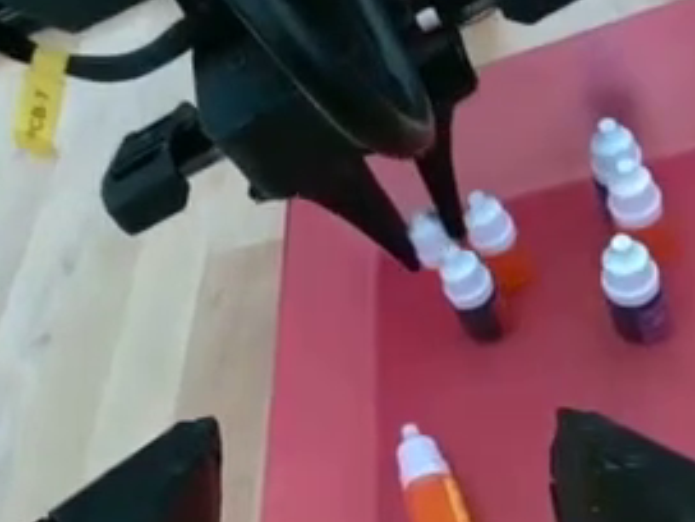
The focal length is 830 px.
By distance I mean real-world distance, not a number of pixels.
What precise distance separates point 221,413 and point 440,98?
0.574 feet

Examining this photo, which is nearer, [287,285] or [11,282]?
[287,285]

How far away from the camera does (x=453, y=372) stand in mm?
333

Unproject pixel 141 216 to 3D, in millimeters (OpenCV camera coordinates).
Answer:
(-70, -15, 277)

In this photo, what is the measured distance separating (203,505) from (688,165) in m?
0.307

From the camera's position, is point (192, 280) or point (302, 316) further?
point (192, 280)

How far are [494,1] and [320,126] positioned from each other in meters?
0.089

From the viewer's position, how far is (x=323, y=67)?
0.570ft

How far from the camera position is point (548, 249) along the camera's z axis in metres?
0.350

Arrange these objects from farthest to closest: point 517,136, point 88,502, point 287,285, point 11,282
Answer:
point 11,282 → point 517,136 → point 287,285 → point 88,502

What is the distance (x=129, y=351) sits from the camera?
0.417 m

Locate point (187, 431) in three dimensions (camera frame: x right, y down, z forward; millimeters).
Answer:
(-20, 21, 99)

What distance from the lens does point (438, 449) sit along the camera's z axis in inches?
12.41

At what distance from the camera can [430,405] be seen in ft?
1.076

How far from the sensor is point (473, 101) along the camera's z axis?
334 millimetres

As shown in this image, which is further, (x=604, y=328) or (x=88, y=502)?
(x=604, y=328)

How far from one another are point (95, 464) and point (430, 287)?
176mm

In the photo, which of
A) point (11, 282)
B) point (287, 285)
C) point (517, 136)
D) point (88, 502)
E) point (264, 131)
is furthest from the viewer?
point (11, 282)

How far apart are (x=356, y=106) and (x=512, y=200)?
205 mm

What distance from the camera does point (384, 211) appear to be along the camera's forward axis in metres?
0.311

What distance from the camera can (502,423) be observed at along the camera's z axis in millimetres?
311

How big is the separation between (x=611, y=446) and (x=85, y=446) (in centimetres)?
34.4

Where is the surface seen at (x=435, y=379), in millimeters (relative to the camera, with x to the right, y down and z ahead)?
(35, 48, 334)
